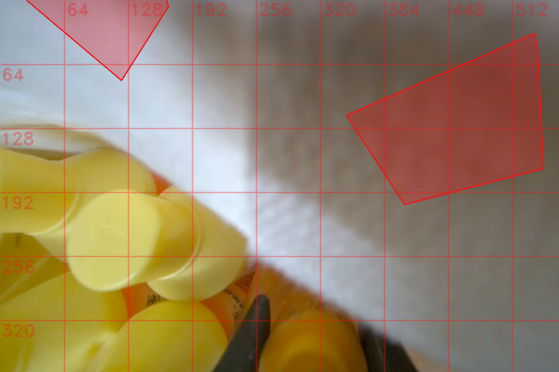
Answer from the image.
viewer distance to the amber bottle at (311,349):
6.4 cm
